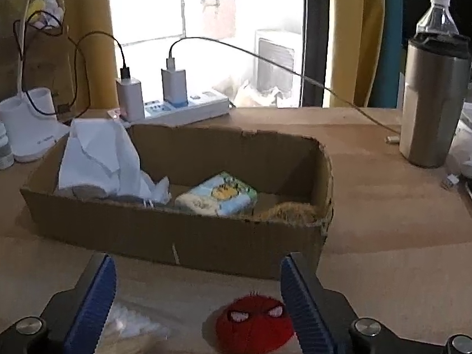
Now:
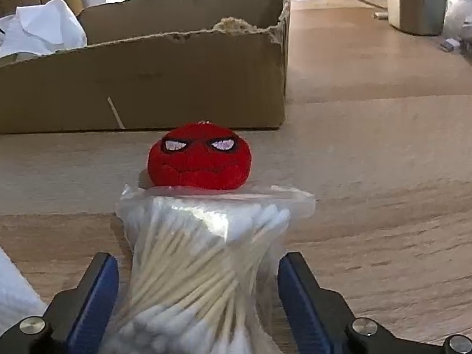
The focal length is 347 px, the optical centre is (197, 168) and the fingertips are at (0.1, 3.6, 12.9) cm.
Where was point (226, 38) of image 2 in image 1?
[287, 228]
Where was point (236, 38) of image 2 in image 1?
[295, 228]
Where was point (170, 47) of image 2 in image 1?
[240, 227]
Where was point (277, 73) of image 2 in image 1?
[319, 248]
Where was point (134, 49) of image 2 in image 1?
[208, 222]
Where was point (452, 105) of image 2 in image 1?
[444, 256]
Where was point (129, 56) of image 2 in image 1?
[201, 225]
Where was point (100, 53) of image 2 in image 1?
[176, 218]
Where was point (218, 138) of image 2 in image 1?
[272, 307]
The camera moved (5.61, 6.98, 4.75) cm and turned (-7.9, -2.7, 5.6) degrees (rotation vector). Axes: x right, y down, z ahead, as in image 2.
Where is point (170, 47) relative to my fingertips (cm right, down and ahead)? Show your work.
Match in image 1: (240, 227)
Lens distortion: small
Corrected for the turn = (240, 227) rotated by (7.9, 2.7, -5.6) degrees = (259, 174)
Parallax in y = 174 − 47 = 127 px
Pixels from centre = 174 − 168 = 6 px
Depth = (focal length × move down − pixels from centre × move ahead) / parallax = (347 × 6.98 − 6 × 4.75) / 127 = (2422.06 − 28.5) / 127 = 2393.56 / 127 = 18.8 cm
Right of the camera ≈ -1.5 cm
Down from the camera ≈ -6.9 cm
Offset = (right, down, depth) − fingertips = (-1.5, -6.9, 18.8) − (0.1, 3.6, 12.9) = (-1.6, -10.5, 5.9) cm
Would the fingertips close on that exact spot? no
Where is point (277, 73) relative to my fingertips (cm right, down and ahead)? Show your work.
Match in image 1: (319, 248)
Lens distortion: too large to triangulate
Depth by eye ≈ 18.6 cm
Right of the camera ≈ 4.6 cm
Down from the camera ≈ -5.4 cm
Offset = (right, down, depth) − fingertips = (4.6, -5.4, 18.6) − (0.1, 3.6, 12.9) = (4.5, -9.0, 5.7) cm
Would the fingertips close on that exact spot? no
